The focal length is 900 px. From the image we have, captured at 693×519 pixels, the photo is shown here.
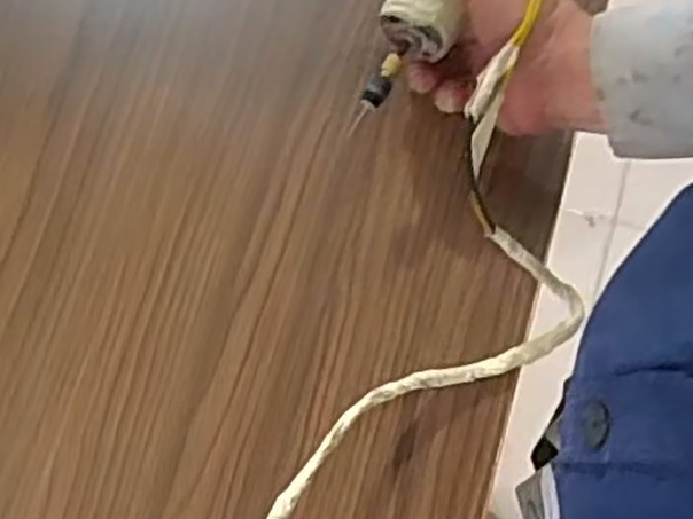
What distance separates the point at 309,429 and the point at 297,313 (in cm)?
7.0

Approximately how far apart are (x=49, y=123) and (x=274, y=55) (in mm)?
148

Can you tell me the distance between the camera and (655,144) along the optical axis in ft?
1.654

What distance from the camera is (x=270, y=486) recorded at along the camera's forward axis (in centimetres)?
49.7

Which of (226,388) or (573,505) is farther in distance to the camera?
(226,388)

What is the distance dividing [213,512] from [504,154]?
0.898ft

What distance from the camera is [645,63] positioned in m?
0.484

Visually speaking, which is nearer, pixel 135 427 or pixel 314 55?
pixel 135 427

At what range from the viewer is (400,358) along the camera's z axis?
1.726 ft

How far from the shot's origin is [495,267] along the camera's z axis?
1.788ft

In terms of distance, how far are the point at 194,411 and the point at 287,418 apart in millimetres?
53

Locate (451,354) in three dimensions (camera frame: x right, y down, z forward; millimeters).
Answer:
(60, 56, 528)

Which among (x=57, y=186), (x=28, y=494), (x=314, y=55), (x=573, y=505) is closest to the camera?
(x=573, y=505)

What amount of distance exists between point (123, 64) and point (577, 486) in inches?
14.99

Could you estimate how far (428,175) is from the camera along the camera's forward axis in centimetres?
56.6

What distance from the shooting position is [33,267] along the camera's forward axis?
526 mm

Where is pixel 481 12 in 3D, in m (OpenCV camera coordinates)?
(0.068, -0.127, 0.505)

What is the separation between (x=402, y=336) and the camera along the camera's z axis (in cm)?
53.0

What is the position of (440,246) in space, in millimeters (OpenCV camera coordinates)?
(54, -6, 552)

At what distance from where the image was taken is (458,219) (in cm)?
55.8

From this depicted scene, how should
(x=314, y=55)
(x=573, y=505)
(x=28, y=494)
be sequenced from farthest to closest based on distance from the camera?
(x=314, y=55) > (x=28, y=494) > (x=573, y=505)

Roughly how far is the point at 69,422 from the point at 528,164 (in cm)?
30.9

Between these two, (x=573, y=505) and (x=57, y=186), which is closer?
(x=573, y=505)
